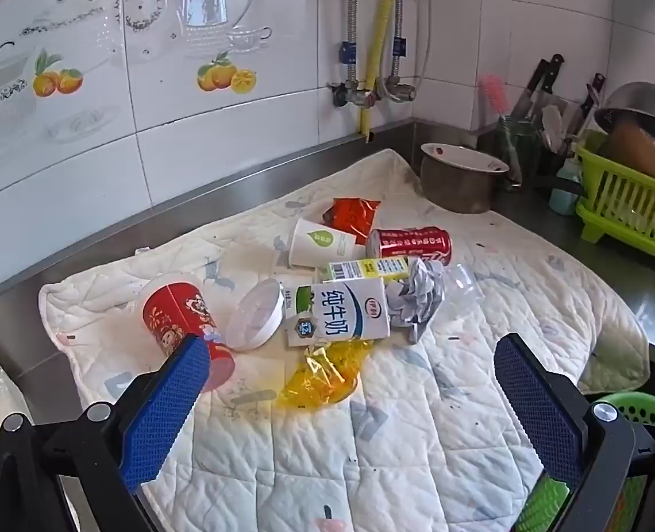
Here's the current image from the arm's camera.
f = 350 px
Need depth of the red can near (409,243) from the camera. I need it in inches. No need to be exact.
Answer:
18 in, roughly.
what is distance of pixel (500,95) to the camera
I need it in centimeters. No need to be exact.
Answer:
That's 64 cm.
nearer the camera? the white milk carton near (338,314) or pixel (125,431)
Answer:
Pixel (125,431).
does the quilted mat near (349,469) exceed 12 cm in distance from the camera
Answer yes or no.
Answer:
yes
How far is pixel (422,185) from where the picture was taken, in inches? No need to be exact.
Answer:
The depth is 27 in.
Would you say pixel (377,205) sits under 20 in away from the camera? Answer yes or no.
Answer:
no
